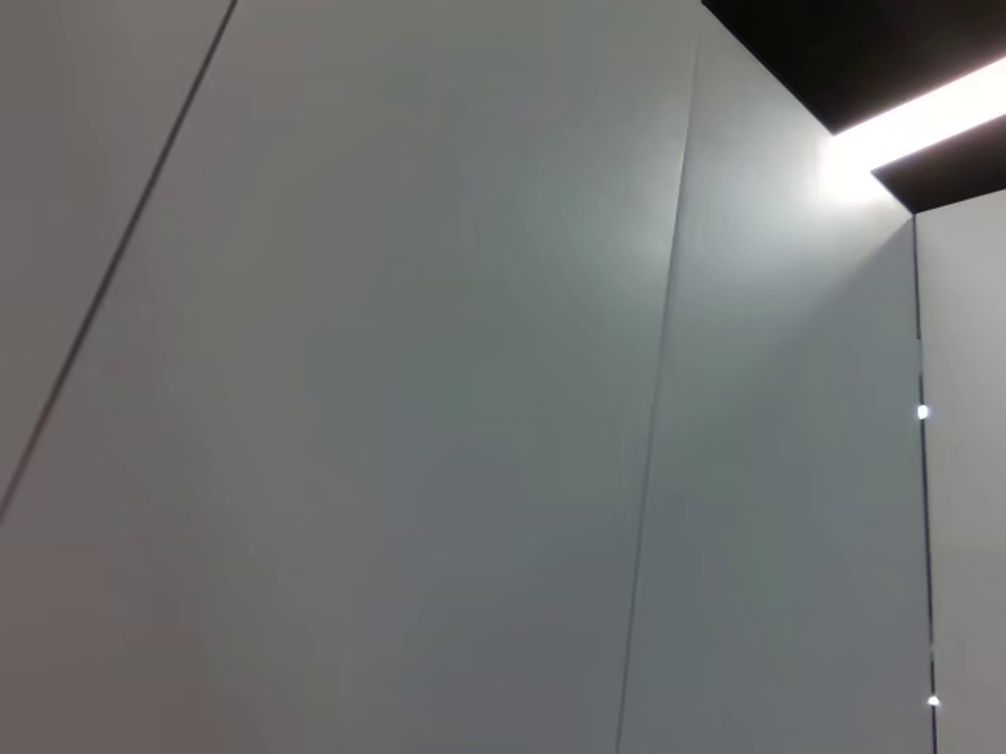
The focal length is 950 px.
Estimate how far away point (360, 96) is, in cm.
60.6
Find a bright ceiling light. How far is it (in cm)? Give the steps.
Location: (912, 132)
Edges: (911, 100), (931, 145)
Apparent size = √((931 − 911)² + (145 − 100)²) = 49 px
True size ≈ 12.1 cm
Distance = focal length × true size ÷ apparent size = 950 × 12.1 ÷ 49 = 234.6 cm
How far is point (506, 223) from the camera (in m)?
0.673
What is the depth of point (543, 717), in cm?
59.6
